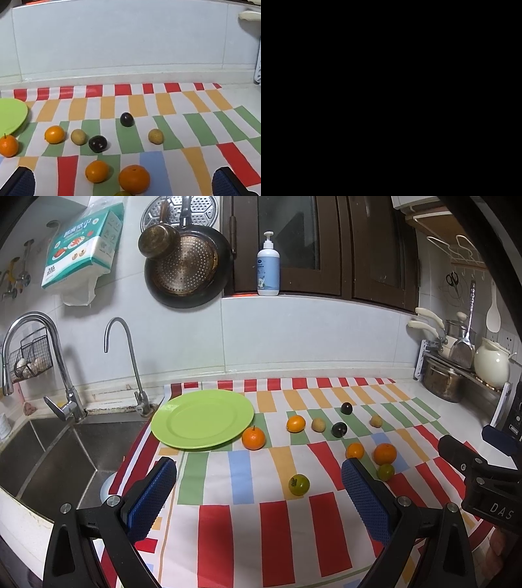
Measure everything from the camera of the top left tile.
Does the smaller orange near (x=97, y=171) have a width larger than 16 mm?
yes

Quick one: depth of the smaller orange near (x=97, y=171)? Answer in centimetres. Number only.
28.4

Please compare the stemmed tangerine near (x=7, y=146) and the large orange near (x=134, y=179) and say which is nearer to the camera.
large orange

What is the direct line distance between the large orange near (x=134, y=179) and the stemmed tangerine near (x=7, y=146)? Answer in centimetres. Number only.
22.3

